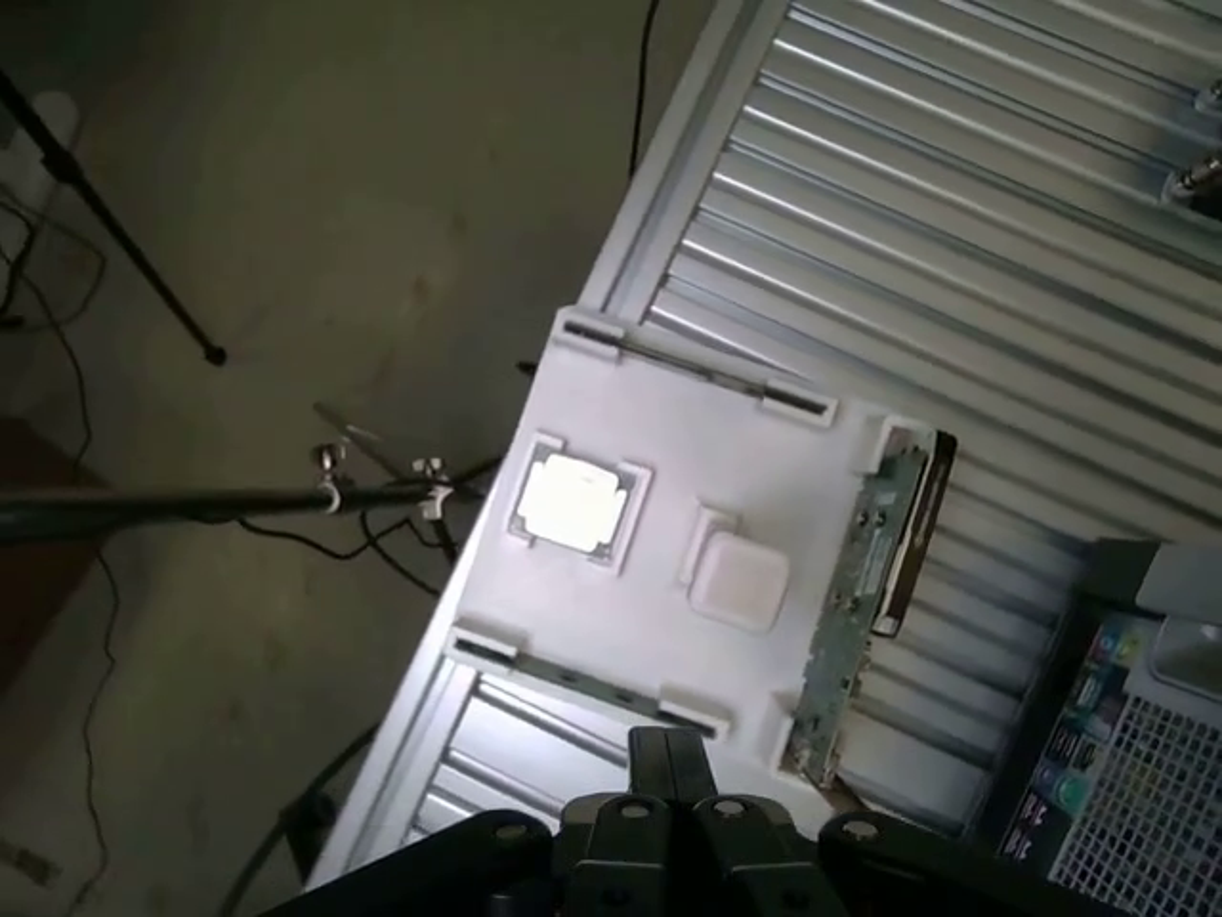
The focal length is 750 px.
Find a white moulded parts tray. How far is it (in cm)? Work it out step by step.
Pixel: (663, 558)
Opposite edges: (499, 486), (892, 634)
Size in the image = sqrt((892 - 499)^2 + (634 - 486)^2) = 420 px
Real size: about 20.3 cm
Distance from the camera = focal length * real size / size in the image = 750 * 20.3 / 420 = 36.2 cm
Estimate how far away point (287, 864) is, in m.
1.256
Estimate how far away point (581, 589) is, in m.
0.390
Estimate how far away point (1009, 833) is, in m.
0.362
